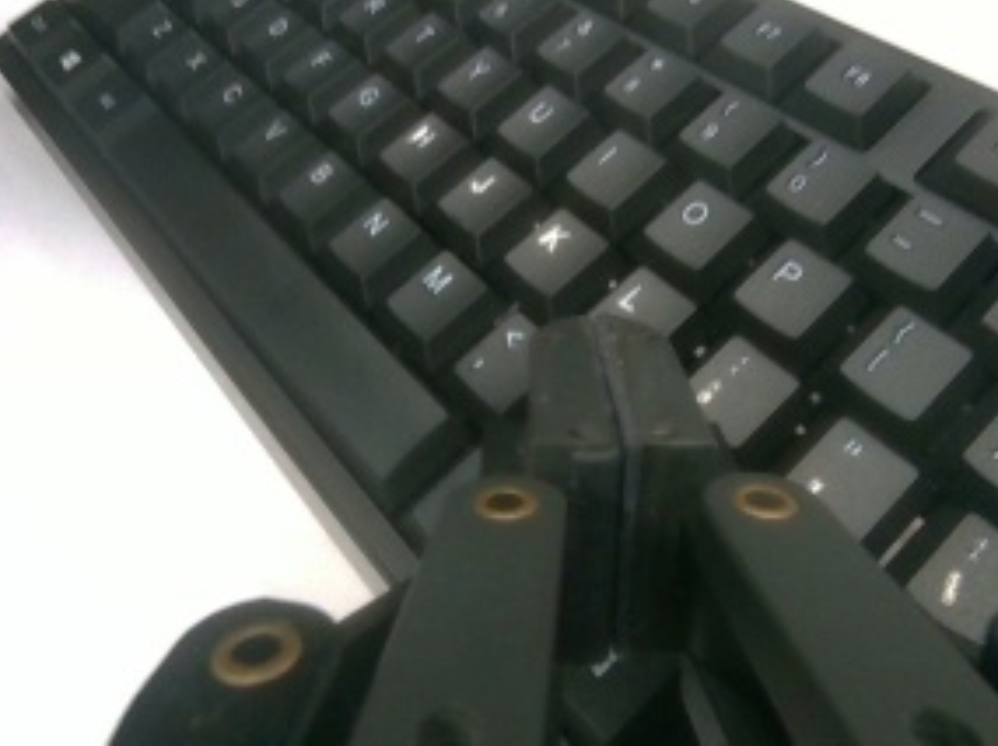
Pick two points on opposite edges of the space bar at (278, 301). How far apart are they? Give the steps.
True size ~ 1.6 cm
Edge pixels: (243, 331), (313, 273)
Size in the image = sqrt((313 - 243)**2 + (331 - 273)**2) = 91 px
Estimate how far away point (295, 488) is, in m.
0.14
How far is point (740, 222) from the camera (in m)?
0.12
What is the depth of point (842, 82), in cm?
13.3
